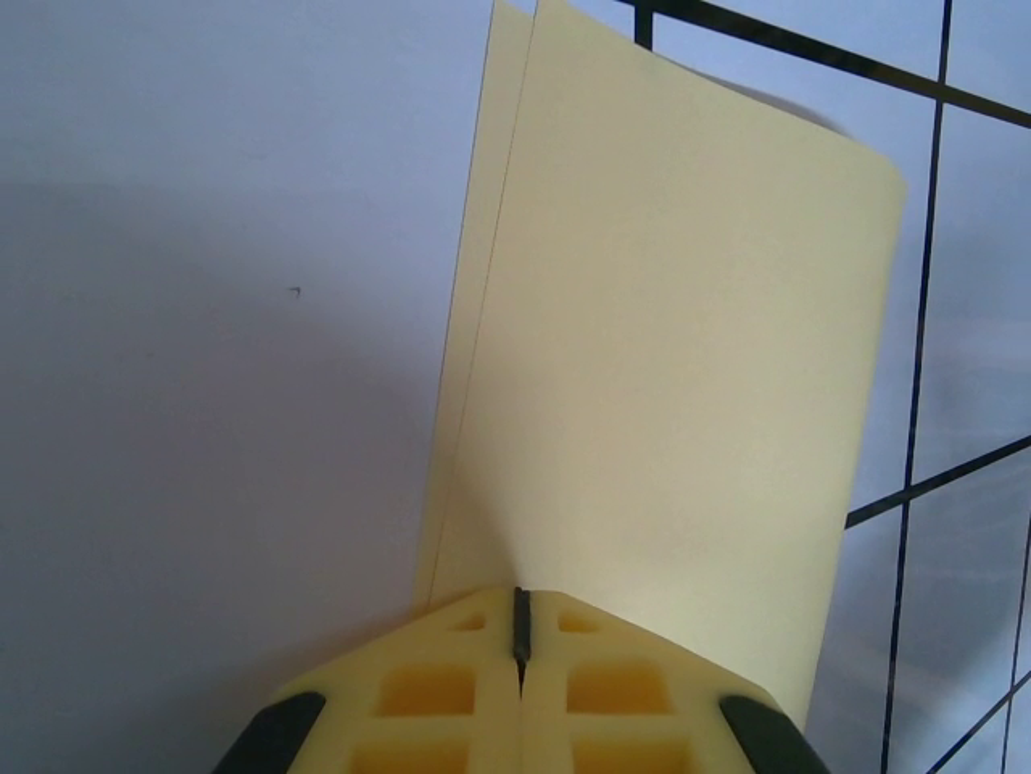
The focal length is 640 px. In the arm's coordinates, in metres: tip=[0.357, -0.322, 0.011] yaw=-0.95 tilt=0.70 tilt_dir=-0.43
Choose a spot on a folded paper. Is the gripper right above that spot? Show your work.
Folded paper: pixel (677, 371)
Spot straight below the gripper: (511, 616)
Error right in the picture ≈ 0.034 m
Error up in the picture ≈ 0.035 m
Picture right, in the arm's axes = (cos(yaw), sin(yaw)) = (cos(-0.95), sin(-0.95)) = (0.582, -0.813)
Picture up, in the arm's axes = (-sin(yaw), cos(yaw)) = (0.813, 0.582)
Move = error right × picture right + error up × picture up = 0.034 × (0.582, -0.813) + 0.035 × (0.813, 0.582) = (0.048, -0.007) m
Goal = tip + move = (0.357, -0.322) + (0.048, -0.007) = (0.405, -0.329) m
Length of the move = √(0.048² + (-0.007)²) = 0.049 m
Lined up (within 0.02 m)? 0.049 ≥ 0.02, so no
